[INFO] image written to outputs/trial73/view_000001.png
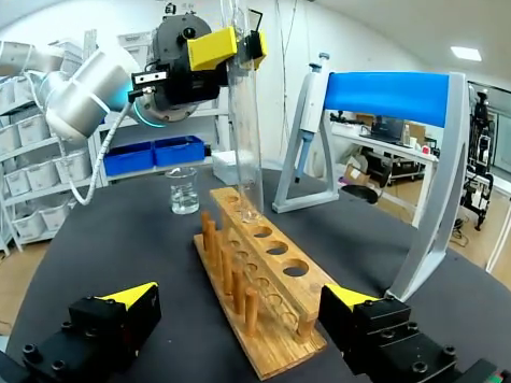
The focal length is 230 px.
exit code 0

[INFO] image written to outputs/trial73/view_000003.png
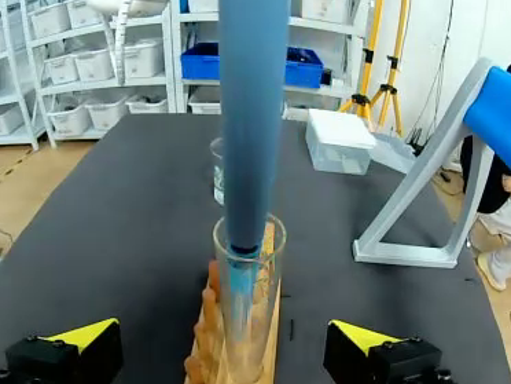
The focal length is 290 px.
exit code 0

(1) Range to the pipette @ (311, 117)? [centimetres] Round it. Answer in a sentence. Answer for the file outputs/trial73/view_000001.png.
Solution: From the lens, the pipette @ (311, 117) is about 34 cm away.
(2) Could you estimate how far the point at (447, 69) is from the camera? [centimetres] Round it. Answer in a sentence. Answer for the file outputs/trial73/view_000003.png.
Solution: In camera coordinates, the point at (447, 69) has a depth of 191 cm.
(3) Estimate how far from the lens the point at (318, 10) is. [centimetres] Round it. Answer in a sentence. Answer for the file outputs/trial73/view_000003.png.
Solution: Measured from the camera, the point at (318, 10) is 141 cm away.
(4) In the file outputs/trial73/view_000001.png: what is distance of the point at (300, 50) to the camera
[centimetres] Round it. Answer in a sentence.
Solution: The camera is separated from the point at (300, 50) by 247 cm.
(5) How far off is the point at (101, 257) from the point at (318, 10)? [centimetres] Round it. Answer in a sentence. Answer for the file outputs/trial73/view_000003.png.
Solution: Measured in 3D, the distance from the point at (318, 10) to the point at (101, 257) is 167 cm.
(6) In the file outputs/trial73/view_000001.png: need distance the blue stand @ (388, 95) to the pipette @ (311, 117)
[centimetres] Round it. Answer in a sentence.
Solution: The 3D distance between the blue stand @ (388, 95) and the pipette @ (311, 117) comes to 13 cm.
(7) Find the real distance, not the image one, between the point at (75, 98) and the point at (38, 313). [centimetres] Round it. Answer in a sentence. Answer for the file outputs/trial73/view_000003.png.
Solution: Measured point to point, the point at (75, 98) and the point at (38, 313) are 244 cm apart.
